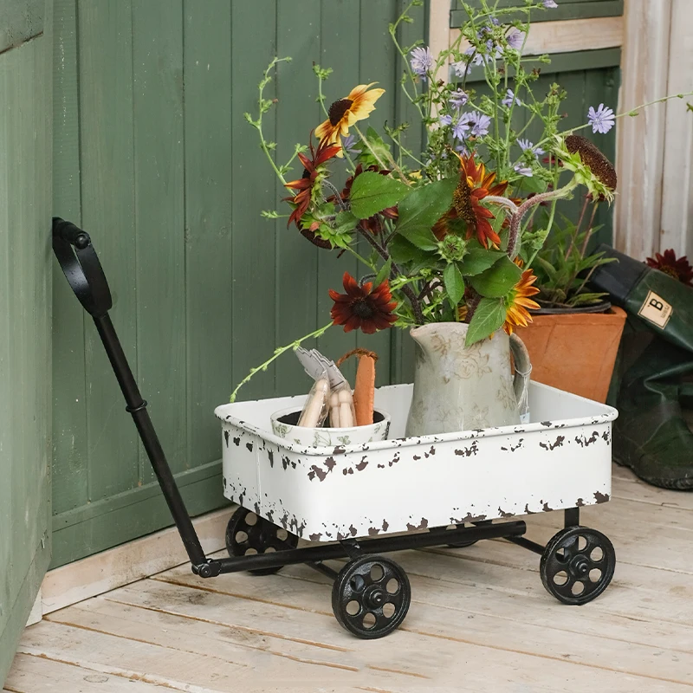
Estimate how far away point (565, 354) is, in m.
4.664
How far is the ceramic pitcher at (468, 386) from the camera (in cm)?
408.9
